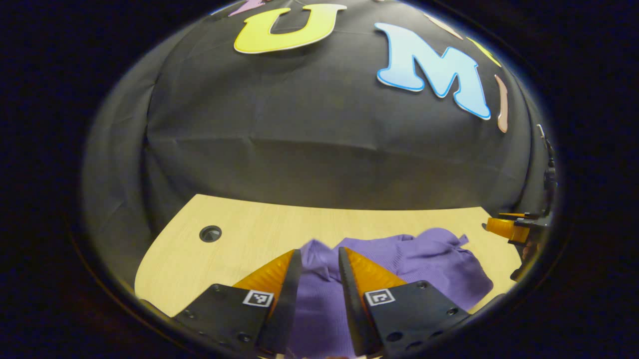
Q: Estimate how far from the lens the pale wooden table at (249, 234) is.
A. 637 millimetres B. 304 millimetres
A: B. 304 millimetres
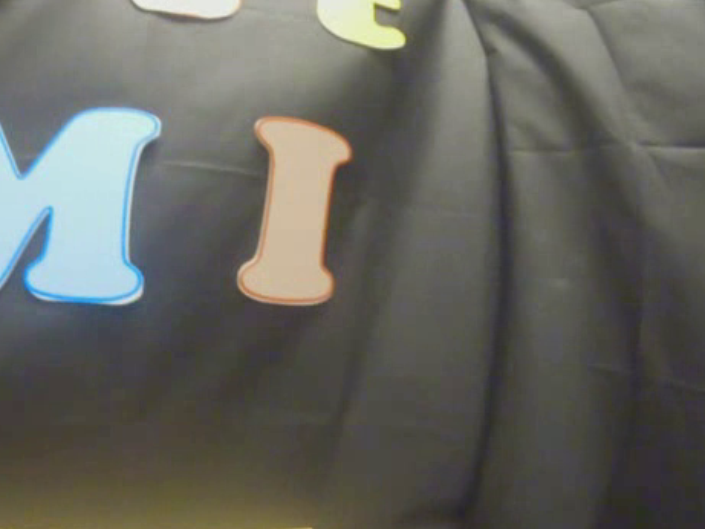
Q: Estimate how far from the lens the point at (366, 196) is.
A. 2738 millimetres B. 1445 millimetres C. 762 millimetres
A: C. 762 millimetres
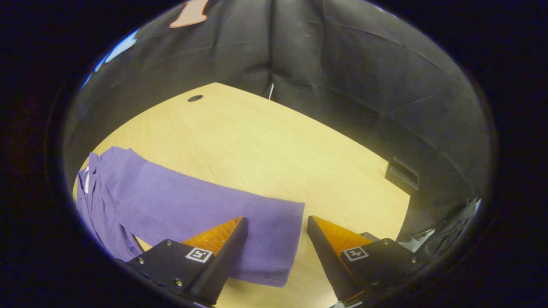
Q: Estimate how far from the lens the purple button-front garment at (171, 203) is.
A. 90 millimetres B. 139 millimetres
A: B. 139 millimetres
